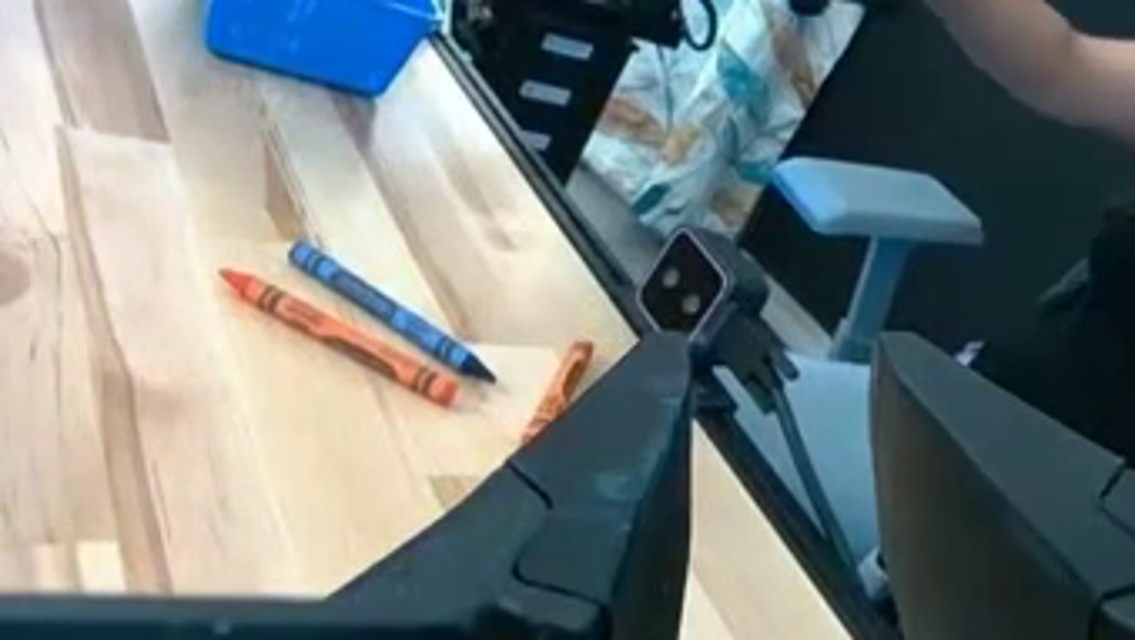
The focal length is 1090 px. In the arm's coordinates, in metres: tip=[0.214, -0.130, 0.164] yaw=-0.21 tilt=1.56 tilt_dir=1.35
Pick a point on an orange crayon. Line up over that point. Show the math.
Orange crayon: pixel (406, 373)
Where the gripper would land: below the picture
Offset right in the picture ≈ -0.042 m
Offset up in the picture ≈ 0.246 m
Picture right, in the arm's axes = (cos(yaw), sin(yaw)) = (cos(-0.21), sin(-0.21)) = (0.978, -0.208)
Picture up, in the arm's axes = (-sin(yaw), cos(yaw)) = (0.208, 0.978)
Move = offset right × picture right + offset up × picture up = -0.042 × (0.978, -0.208) + 0.246 × (0.208, 0.978) = (0.010, 0.249) m
Target = tip + move = (0.214, -0.130) + (0.010, 0.249) = (0.224, 0.119) m
Length of the move = √(0.010² + 0.249²) = 0.249 m
Lined up before the move (within 0.02 m)? 0.249 ≥ 0.02, so no
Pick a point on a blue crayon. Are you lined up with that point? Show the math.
Blue crayon: pixel (309, 259)
Where the gripper would land: below the picture
Offset right in the picture ≈ -0.095 m
Offset up in the picture ≈ 0.286 m
Picture right, in the arm's axes = (cos(yaw), sin(yaw)) = (cos(-0.21), sin(-0.21)) = (0.978, -0.208)
Picture up, in the arm's axes = (-sin(yaw), cos(yaw)) = (0.208, 0.978)
Move = offset right × picture right + offset up × picture up = -0.095 × (0.978, -0.208) + 0.286 × (0.208, 0.978) = (-0.033, 0.299) m
Target = tip + move = (0.214, -0.130) + (-0.033, 0.299) = (0.181, 0.169) m
Length of the move = √((-0.033)² + 0.299²) = 0.301 m
Lined up (within 0.02 m)? 0.301 ≥ 0.02, so no
